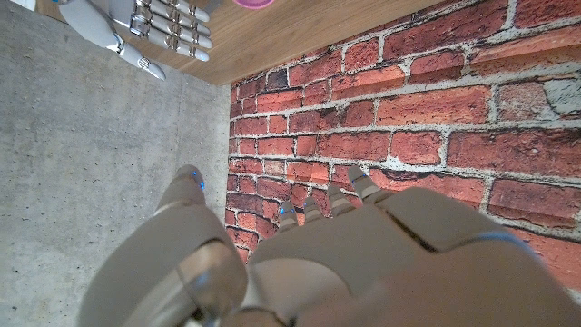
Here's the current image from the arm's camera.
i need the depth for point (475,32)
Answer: About 35.3 centimetres.
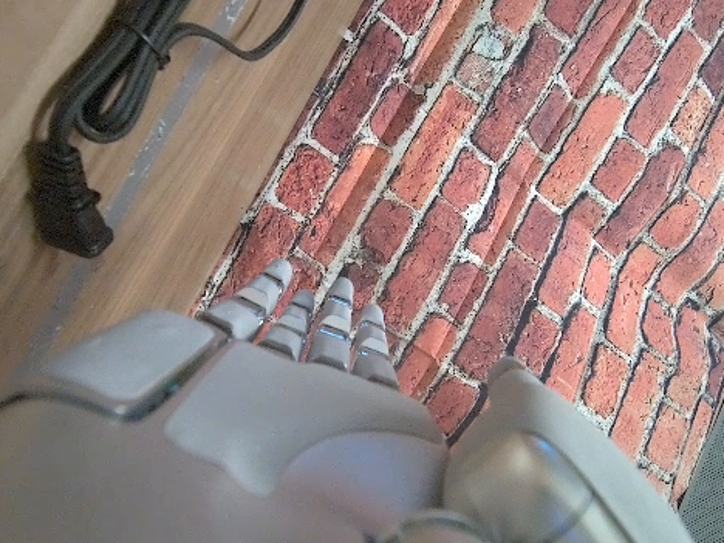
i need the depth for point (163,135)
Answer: About 21.3 centimetres.
